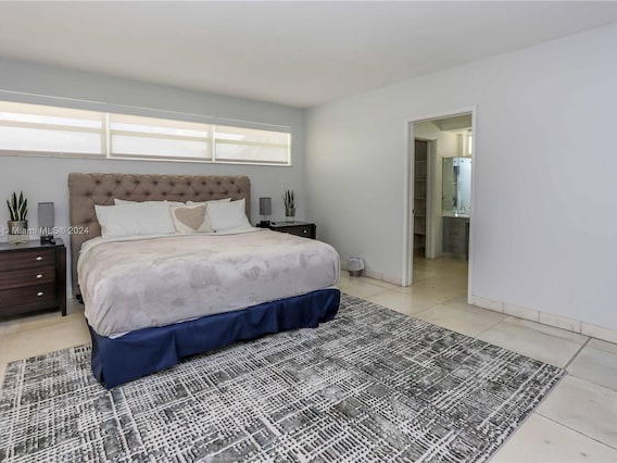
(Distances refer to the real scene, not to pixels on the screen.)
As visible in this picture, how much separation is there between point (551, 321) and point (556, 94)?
200cm

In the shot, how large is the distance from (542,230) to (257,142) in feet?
12.4

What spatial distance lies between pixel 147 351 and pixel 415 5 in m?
2.95

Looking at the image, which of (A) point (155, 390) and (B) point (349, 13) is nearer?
(A) point (155, 390)

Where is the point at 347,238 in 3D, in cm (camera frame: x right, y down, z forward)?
(56, 10, 534)

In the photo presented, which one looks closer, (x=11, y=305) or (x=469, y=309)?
(x=11, y=305)

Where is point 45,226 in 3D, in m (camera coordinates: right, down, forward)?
(-2.66, -0.05, 3.56)

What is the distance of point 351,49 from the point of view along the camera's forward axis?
3301mm

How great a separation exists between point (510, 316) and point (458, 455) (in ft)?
7.45

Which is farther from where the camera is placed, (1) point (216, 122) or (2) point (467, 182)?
(2) point (467, 182)

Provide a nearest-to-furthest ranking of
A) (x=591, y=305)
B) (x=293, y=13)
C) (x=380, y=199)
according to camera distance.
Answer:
1. (x=293, y=13)
2. (x=591, y=305)
3. (x=380, y=199)

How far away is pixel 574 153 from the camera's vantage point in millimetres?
3110

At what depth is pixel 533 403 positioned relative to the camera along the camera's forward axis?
6.89ft

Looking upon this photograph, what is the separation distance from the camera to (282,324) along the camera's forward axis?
2997mm

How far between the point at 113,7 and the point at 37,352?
8.45ft

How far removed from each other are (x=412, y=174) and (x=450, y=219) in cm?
259

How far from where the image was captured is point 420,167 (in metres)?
6.79

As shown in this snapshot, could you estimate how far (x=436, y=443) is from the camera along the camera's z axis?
5.76 feet

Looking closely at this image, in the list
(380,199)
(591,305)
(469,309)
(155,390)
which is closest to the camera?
(155,390)

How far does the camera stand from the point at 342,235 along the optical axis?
5.40 meters

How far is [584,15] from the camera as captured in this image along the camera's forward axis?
2722 millimetres

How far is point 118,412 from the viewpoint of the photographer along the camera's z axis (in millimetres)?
1940

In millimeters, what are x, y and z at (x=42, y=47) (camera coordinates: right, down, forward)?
(-2377, -1647, 3156)
